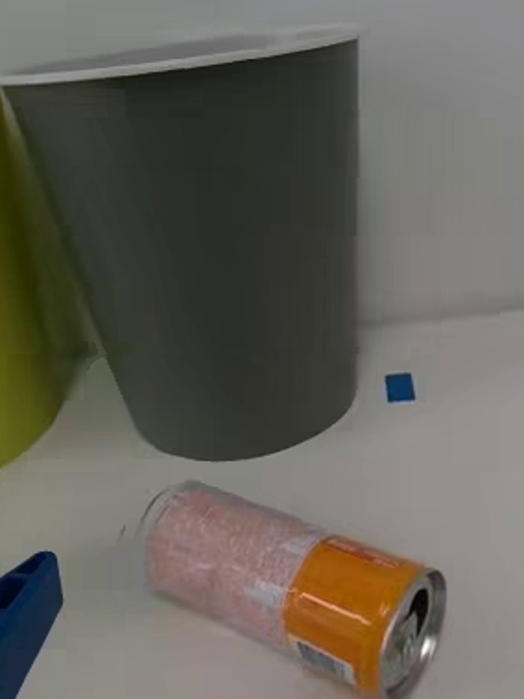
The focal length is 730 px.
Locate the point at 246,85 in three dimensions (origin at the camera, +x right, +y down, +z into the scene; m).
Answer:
(-0.007, -0.121, 0.335)

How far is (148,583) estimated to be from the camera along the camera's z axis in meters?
0.36

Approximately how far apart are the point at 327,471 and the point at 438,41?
29.5 centimetres

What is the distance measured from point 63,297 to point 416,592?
38.8cm

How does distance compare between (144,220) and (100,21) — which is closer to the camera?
(144,220)

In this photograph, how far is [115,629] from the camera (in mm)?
338

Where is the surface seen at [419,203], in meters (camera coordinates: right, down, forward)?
(0.118, -0.109, 0.535)

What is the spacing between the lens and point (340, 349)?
45.4 cm

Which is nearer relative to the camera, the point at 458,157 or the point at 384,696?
the point at 384,696

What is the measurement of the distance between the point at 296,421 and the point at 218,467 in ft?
0.18

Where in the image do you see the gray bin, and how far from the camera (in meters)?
(203,255), 0.378 meters

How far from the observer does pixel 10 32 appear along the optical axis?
0.48 m

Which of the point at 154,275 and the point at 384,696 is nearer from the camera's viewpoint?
the point at 384,696

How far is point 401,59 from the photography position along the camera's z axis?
0.48 meters

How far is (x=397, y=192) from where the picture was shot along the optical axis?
0.53 metres

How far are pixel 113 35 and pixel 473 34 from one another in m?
0.24

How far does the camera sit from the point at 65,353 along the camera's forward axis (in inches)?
23.75

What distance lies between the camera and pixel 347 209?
1.378 ft
